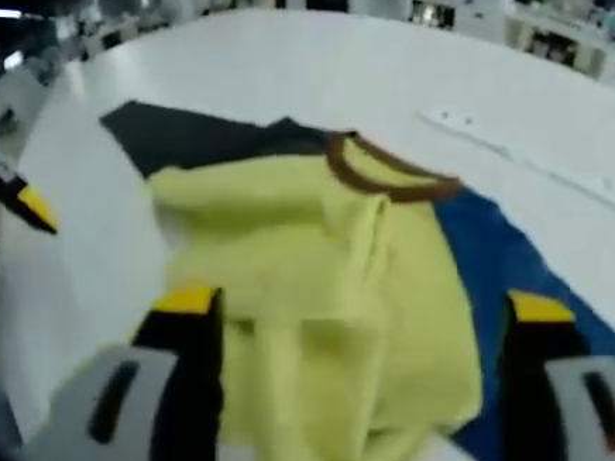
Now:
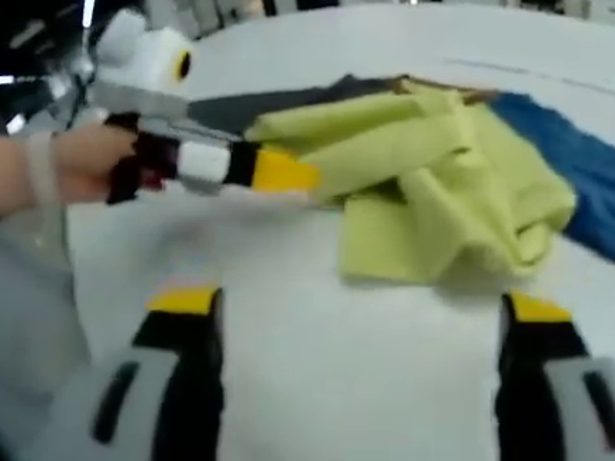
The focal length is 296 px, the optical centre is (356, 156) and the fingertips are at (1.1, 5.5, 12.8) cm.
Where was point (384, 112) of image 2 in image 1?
[282, 208]
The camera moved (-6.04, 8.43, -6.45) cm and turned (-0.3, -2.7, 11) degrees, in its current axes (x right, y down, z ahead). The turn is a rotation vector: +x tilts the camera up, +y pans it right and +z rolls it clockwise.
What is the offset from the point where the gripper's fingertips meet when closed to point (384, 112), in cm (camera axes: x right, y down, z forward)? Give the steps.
In image 1: (282, 208)
Lens distortion: small
With the camera's turn undone = (282, 208) rotated by (0.3, 2.7, -11) degrees = (308, 218)
Shift in y = 218 - 112 = 106 px
Pixels from centre = 218 - 156 = 62 px
Depth = (focal length * move down - pixels from centre * move ahead) / shift = (296 * 8.43 - 62 * (-6.45)) / 106 = (2495.28 - (-399.9)) / 106 = 2895.18 / 106 = 27.3 cm
Right of the camera = (x - centre x) * depth / focal length = (384 - 356) * 27.3 / 296 = 2.6 cm
Down from the camera = (y - centre y) * depth / focal length = (112 - 156) * 27.3 / 296 = -4.1 cm
Offset = (right, down, depth) - fingertips = (2.6, -4.1, 27.3) - (1.1, 5.5, 12.8) = (1.5, -9.6, 14.5) cm
Would the fingertips close on that exact spot? no
